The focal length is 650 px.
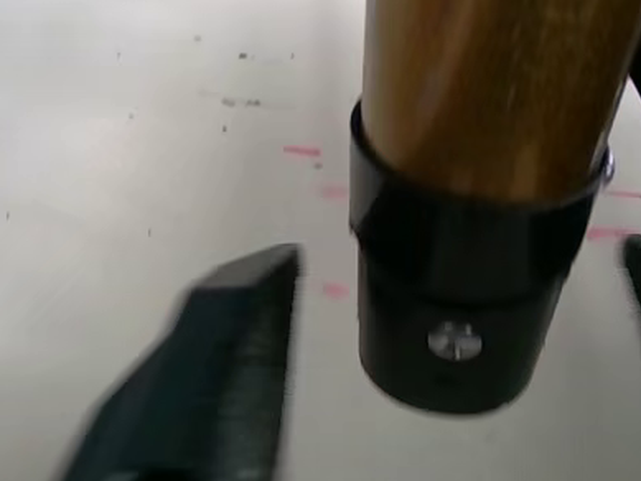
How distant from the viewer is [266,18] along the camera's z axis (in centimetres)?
25.6

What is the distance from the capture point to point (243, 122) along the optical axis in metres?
0.21

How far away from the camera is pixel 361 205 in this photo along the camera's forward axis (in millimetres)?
78

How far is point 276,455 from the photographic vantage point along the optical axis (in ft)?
0.27

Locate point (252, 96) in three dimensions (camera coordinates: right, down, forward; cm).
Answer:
(-2.2, -4.9, 22.1)

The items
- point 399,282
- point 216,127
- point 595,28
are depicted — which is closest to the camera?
point 595,28

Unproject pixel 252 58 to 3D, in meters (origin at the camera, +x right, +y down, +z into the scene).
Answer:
(-0.024, -0.066, 0.237)

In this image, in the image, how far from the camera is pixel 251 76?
0.23 metres

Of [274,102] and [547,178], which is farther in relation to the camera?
[274,102]

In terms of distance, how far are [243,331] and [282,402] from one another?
1.7 cm

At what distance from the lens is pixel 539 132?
0.201 ft

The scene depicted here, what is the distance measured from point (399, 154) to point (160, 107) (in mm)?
159

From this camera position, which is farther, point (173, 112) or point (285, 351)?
point (173, 112)

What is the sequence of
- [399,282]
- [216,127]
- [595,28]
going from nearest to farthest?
[595,28] < [399,282] < [216,127]

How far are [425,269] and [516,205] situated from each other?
0.043 ft

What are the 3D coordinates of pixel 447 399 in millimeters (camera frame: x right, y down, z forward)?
(17, 21, 87)

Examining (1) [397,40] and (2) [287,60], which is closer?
(1) [397,40]

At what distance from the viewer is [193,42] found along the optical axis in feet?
0.79

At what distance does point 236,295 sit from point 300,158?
125 mm

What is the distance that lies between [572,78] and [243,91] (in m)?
0.18

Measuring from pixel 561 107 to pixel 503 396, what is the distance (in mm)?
45

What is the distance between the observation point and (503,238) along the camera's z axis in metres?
0.07

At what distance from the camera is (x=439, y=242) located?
0.07 meters
